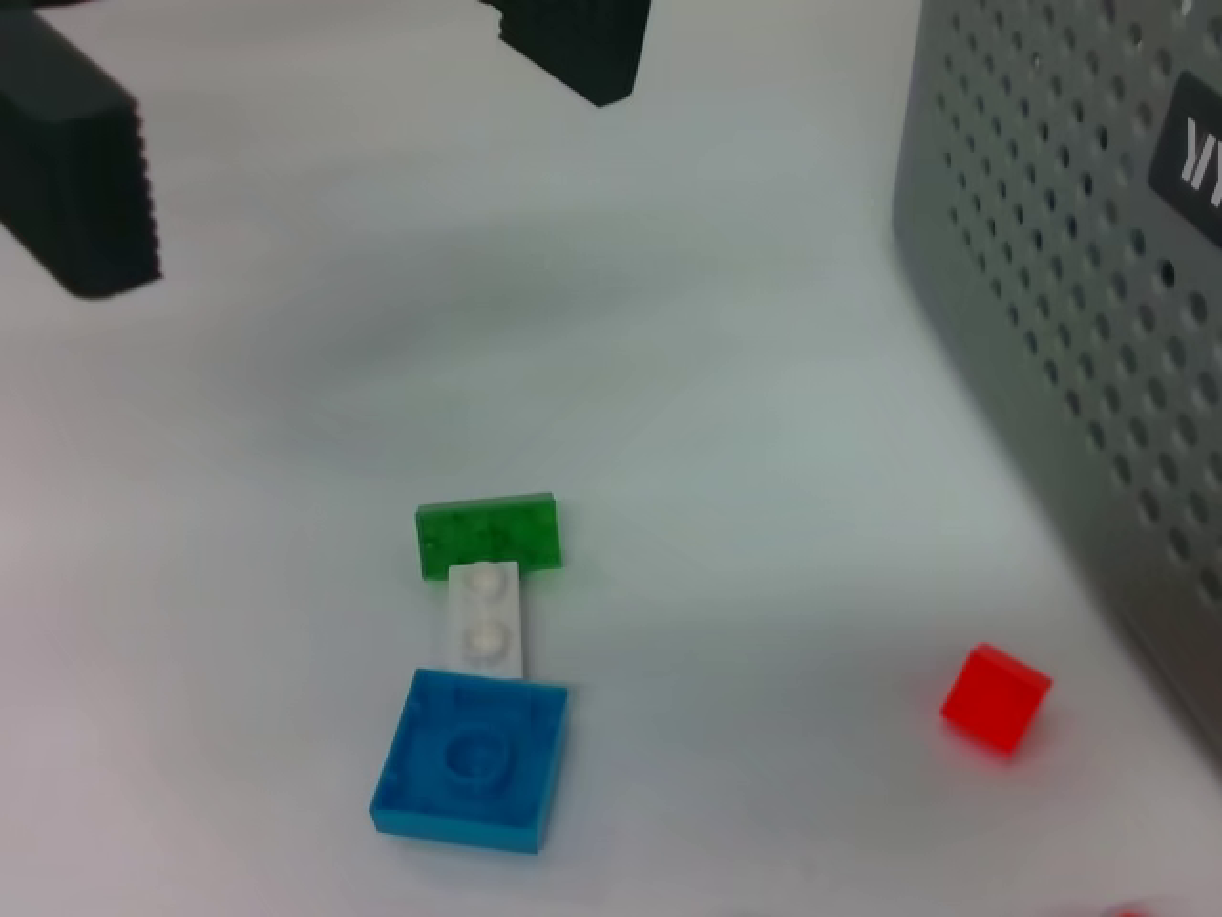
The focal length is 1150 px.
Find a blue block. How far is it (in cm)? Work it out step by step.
Pixel: (472, 763)
Edge pixels: (456, 843), (480, 677)
Size in the image = sqrt((480 - 456)**2 + (843 - 677)**2) = 168 px
Physical size ~ 3.2 cm
Depth = focal length * physical size / size in the image = 1150 * 3.2 / 168 = 21.9 cm
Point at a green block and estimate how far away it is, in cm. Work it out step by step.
Pixel: (499, 530)
Edge pixels: (420, 544), (555, 530)
Size in the image = sqrt((555 - 420)**2 + (544 - 530)**2) = 136 px
Physical size ~ 3.1 cm
Depth = focal length * physical size / size in the image = 1150 * 3.1 / 136 = 26.2 cm
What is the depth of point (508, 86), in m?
0.422
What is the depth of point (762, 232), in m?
0.359
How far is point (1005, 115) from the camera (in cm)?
26.0
